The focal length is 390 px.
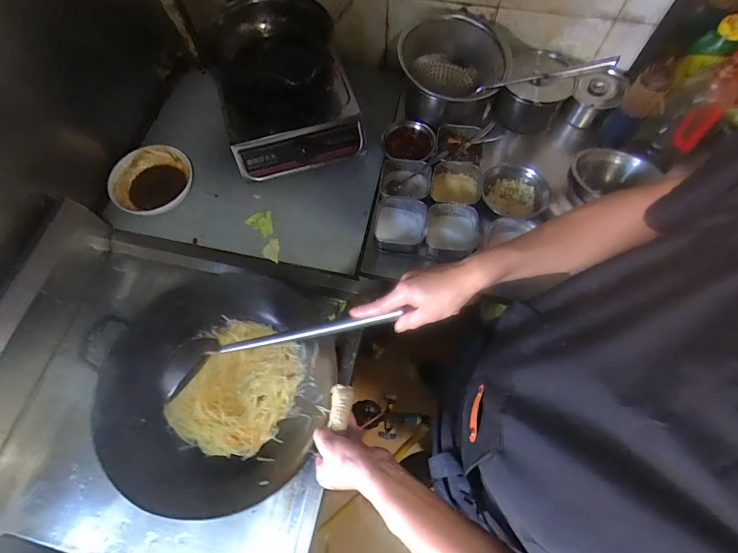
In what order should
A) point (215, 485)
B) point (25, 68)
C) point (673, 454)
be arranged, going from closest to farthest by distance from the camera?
point (673, 454), point (215, 485), point (25, 68)

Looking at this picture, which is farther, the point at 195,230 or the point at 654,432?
the point at 195,230

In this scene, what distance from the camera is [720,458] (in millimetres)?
206

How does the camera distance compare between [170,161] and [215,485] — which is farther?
[170,161]

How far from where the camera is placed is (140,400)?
27.03 inches

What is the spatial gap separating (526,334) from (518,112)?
2.142 feet

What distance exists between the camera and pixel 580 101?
908 millimetres

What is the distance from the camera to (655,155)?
2.593 ft

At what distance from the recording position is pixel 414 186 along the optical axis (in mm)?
881

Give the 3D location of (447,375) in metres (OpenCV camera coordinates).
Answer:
(0.279, 0.352, 1.374)

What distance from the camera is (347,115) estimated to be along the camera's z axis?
0.887 m

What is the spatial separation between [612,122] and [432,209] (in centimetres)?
48.1

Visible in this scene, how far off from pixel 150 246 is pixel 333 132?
1.598 ft

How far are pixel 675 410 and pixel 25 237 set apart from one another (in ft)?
3.164

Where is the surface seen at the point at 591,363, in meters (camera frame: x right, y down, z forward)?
(0.183, 0.072, 0.318)

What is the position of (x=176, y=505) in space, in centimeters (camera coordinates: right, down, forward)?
(-27.9, 33.3, 56.2)

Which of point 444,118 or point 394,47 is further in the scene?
point 394,47

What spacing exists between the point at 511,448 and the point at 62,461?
79.0 cm

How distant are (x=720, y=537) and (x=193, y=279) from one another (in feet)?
2.401

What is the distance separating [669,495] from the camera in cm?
22.8

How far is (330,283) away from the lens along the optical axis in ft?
2.692

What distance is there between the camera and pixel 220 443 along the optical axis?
0.679 meters

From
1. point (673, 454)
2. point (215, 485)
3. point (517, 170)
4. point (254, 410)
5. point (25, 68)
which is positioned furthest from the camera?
point (25, 68)
